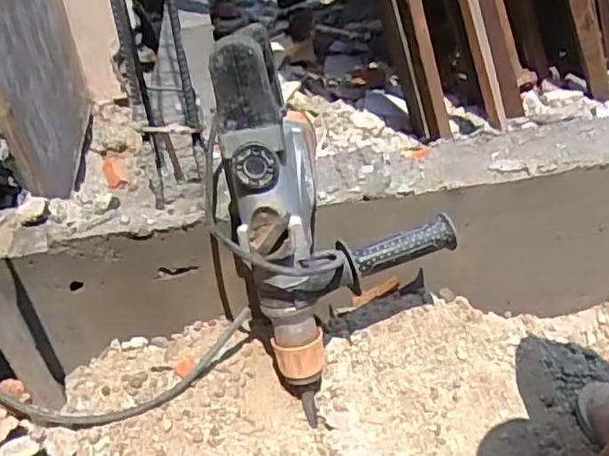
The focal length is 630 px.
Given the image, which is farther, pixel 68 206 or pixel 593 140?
pixel 593 140

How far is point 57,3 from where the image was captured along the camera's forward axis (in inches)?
54.20

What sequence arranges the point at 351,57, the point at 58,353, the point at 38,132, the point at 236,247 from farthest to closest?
the point at 351,57 → the point at 38,132 → the point at 58,353 → the point at 236,247

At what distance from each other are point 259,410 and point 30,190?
47.8 centimetres

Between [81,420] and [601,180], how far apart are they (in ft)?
2.183

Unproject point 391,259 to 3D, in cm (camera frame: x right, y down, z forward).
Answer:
(9.4, 3.4, 67.7)

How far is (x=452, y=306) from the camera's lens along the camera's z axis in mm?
798

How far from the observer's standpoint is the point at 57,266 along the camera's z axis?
708 millimetres

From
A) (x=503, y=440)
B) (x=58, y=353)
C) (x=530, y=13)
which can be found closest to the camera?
(x=503, y=440)

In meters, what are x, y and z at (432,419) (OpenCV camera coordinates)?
(0.144, 0.216, 0.704)

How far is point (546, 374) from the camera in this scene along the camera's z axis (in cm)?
78.5

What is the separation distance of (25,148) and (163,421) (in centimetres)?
45.0

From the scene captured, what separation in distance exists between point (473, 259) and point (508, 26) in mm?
593

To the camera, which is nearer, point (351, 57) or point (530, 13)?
point (530, 13)

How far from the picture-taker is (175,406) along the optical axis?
25.43 inches

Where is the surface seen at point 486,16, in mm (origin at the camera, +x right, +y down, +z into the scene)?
(323, -375, 1105)

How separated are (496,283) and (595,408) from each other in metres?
0.194

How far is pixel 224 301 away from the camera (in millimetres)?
755

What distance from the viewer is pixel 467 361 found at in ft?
2.466

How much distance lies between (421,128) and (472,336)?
51.3 cm

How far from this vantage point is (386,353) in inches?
29.90

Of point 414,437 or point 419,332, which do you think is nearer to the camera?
point 414,437

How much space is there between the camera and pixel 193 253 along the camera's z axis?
0.728 metres
